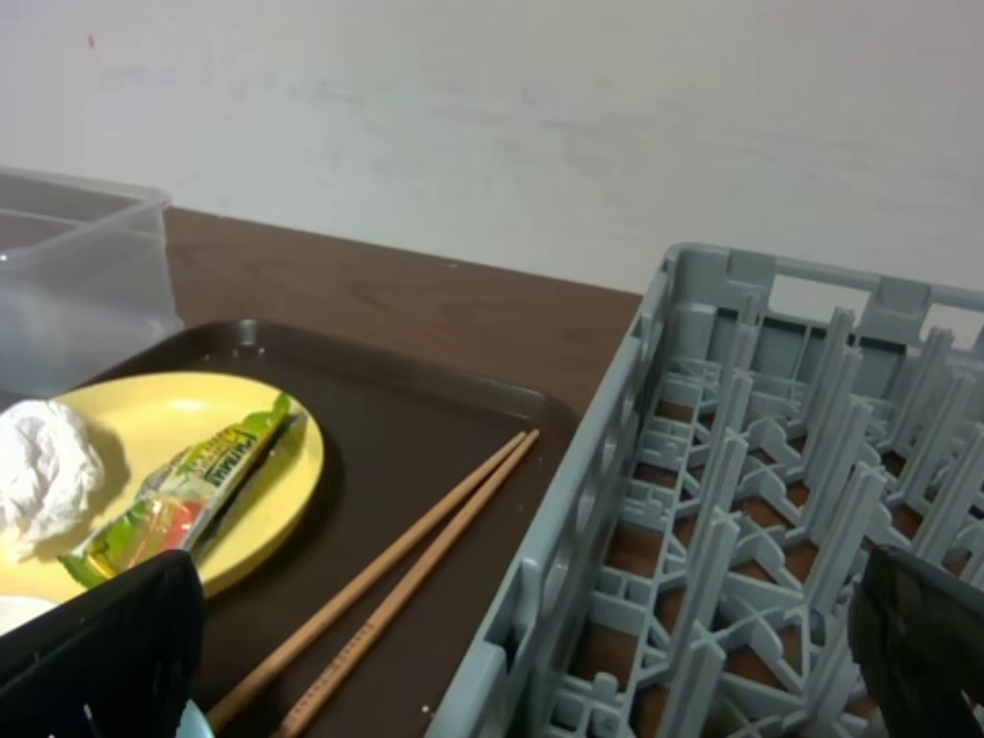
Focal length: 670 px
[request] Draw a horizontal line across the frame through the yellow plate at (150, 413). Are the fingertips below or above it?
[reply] Below.
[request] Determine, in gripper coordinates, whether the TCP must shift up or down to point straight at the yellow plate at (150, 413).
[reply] Down.
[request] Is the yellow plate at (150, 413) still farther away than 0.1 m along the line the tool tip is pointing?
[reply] Yes.
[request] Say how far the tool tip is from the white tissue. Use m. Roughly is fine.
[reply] 0.32 m.
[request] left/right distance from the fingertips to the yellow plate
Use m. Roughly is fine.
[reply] Left: 0.22 m.
